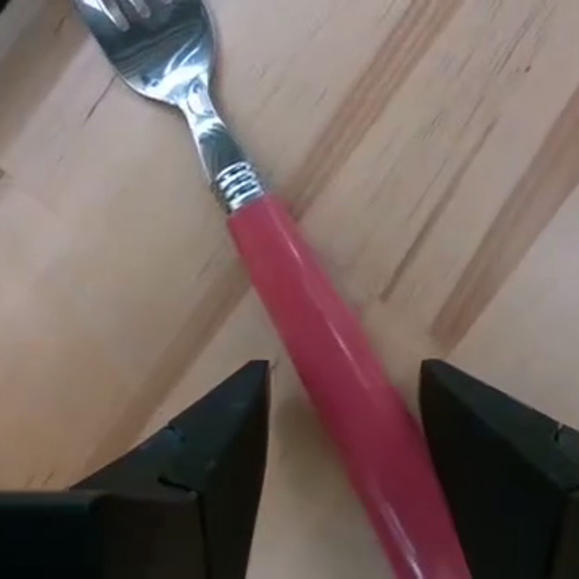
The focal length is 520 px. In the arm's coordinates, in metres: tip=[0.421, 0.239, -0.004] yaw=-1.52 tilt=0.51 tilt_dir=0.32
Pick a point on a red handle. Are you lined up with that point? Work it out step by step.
Red handle: pixel (341, 394)
Going straight down, the gripper lands at: (352, 384)
Gap right in the image ≈ -0.002 m
Gap up in the image ≈ -0.002 m
Image right, in the arm's axes = (cos(yaw), sin(yaw)) = (cos(-1.52), sin(-1.52)) = (0.051, -0.999)
Image up, in the arm's axes = (-sin(yaw), cos(yaw)) = (0.999, 0.051)
Move = gap right × image right + gap up × image up = -0.002 × (0.051, -0.999) + (-0.002) × (0.999, 0.051) = (-0.002, 0.002) m
Target = tip + move = (0.421, 0.239) + (-0.002, 0.002) = (0.419, 0.241) m
Distance to move = √((-0.002)² + 0.002²) = 0.003 m
Lined up (within 0.02 m)? 0.003 < 0.02, so yes
